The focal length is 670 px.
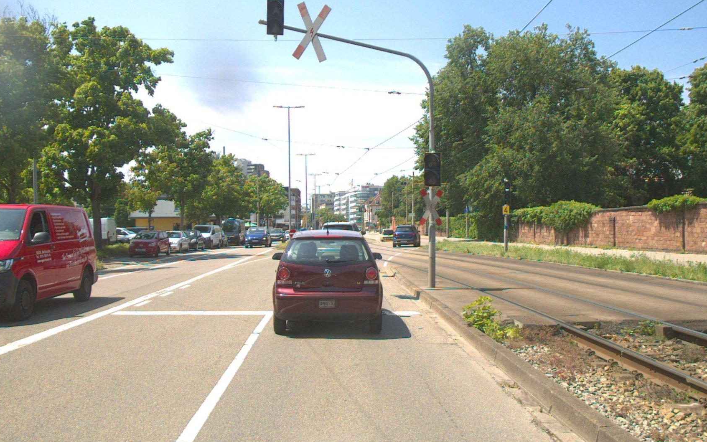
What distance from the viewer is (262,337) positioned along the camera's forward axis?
30.9ft

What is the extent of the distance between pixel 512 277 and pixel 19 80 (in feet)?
63.3

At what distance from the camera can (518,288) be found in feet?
50.1

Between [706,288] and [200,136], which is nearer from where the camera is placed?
[706,288]

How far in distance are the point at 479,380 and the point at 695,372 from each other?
205 centimetres

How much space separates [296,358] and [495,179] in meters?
47.8

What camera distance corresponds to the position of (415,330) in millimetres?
10280

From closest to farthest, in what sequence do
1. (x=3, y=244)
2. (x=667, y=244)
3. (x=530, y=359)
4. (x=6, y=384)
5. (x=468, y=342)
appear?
(x=6, y=384)
(x=530, y=359)
(x=468, y=342)
(x=3, y=244)
(x=667, y=244)

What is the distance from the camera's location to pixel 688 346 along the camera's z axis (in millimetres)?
8785

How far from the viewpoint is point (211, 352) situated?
827cm

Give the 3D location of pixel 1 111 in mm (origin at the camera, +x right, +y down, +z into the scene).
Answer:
(-12975, -3861, 24819)

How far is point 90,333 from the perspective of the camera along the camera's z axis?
9846 mm

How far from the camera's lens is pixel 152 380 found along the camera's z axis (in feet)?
22.3

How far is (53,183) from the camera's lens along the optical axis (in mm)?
37273

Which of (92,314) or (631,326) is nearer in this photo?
(631,326)

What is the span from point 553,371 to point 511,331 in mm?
1588

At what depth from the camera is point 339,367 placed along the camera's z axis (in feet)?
24.5

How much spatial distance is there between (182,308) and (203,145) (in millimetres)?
45557

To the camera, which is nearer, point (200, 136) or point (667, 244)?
point (667, 244)

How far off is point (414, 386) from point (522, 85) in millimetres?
52726

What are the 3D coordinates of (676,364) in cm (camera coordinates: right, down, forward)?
(376, 159, 787)

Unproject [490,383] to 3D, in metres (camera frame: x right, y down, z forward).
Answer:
(1.39, 1.58, 6.86)

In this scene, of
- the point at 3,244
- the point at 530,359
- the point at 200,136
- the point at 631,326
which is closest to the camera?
the point at 530,359
